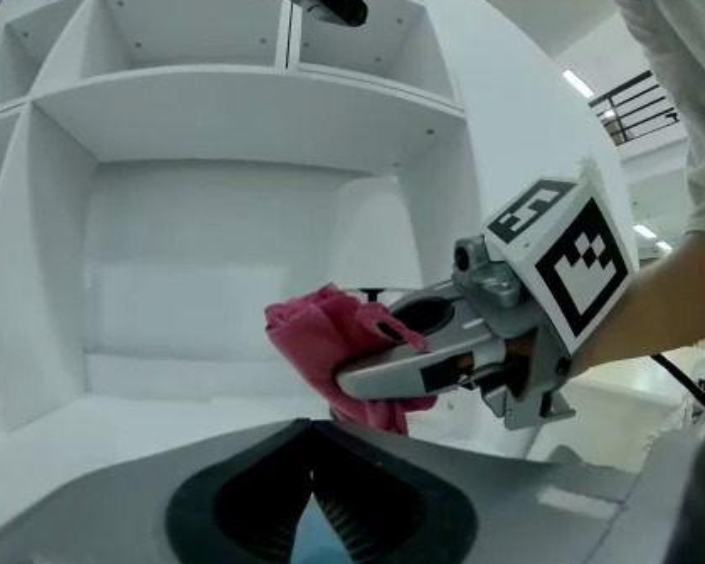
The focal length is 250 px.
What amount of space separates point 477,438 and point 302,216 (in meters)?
0.514

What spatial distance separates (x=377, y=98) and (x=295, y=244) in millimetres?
308

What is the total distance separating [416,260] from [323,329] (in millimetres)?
262

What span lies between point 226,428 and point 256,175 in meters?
0.484

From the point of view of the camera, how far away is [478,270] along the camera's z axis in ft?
0.538

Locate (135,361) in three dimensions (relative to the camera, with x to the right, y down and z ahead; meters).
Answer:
(-0.413, 0.151, 0.364)

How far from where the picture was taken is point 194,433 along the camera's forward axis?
0.284 m

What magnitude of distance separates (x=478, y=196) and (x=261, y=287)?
416mm

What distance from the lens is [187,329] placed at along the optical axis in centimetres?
43.0

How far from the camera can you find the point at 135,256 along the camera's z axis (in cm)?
39.8

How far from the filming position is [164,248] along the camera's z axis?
421 millimetres

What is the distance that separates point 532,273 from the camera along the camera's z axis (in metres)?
0.110

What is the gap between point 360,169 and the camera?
545mm

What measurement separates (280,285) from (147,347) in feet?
1.010

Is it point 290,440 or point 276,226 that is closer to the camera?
point 290,440

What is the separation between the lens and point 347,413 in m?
0.159

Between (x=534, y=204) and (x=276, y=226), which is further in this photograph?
(x=276, y=226)

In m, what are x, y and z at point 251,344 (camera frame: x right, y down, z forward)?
(-0.200, 0.126, 0.471)

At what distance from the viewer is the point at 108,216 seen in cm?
37.5

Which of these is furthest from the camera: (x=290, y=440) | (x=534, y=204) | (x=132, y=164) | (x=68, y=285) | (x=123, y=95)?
(x=132, y=164)

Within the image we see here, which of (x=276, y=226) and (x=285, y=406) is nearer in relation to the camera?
(x=285, y=406)

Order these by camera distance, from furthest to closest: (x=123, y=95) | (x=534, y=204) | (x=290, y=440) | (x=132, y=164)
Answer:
(x=132, y=164) → (x=123, y=95) → (x=534, y=204) → (x=290, y=440)

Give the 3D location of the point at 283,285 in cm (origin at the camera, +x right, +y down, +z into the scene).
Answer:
(-14.0, 0.6, 50.4)
